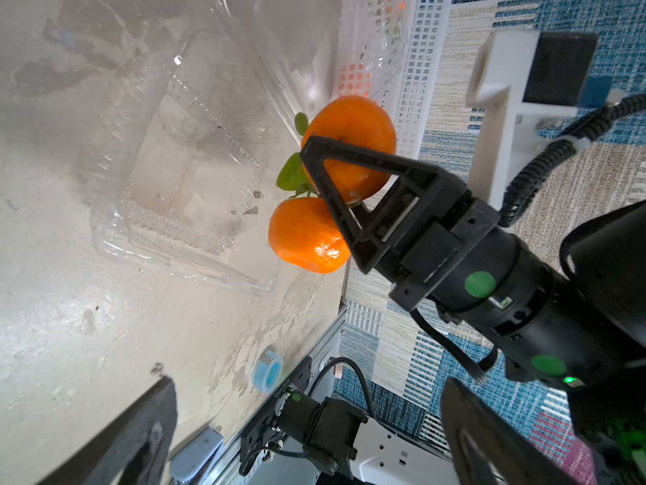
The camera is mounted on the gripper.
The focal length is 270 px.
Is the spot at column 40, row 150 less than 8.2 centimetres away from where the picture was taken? no
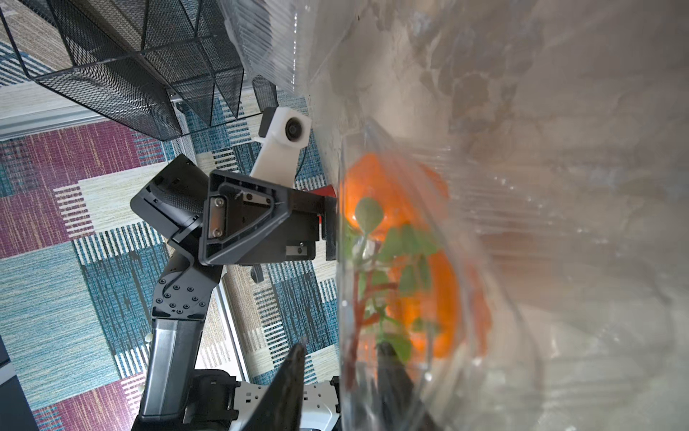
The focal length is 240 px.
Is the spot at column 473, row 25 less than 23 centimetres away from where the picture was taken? yes
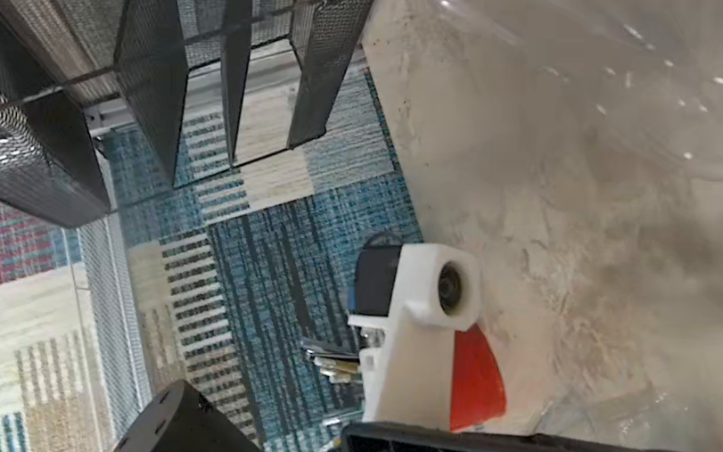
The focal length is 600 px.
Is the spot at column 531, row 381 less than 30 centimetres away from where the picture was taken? no
